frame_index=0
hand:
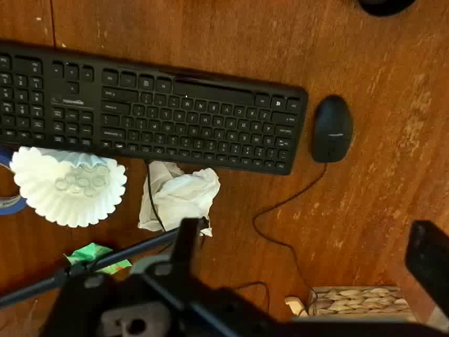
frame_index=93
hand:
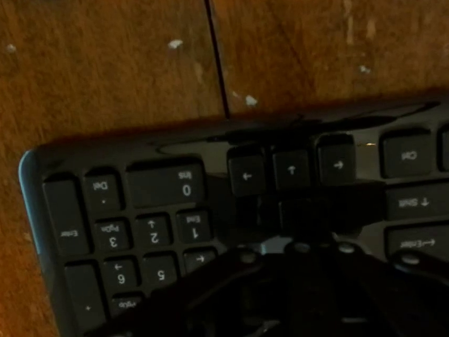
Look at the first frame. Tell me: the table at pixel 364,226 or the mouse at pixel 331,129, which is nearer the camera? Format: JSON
{"answer": "mouse"}
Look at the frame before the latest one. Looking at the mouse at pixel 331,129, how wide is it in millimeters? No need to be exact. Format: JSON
{"answer_mm": 62}
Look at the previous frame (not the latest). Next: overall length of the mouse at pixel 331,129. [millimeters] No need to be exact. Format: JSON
{"answer_mm": 106}
